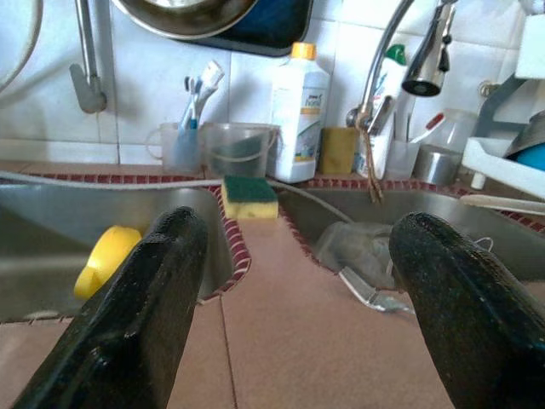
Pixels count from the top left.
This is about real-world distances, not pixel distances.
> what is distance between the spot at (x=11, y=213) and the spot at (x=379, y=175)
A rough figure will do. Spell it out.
sixty centimetres
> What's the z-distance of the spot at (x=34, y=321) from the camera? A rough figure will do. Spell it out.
twenty-four centimetres
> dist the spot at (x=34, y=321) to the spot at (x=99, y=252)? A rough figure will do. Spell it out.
twenty-two centimetres
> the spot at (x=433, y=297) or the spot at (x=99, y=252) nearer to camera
the spot at (x=433, y=297)
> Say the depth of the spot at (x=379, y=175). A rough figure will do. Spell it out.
sixty-five centimetres
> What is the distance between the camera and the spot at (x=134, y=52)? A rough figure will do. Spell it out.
fifty-three centimetres
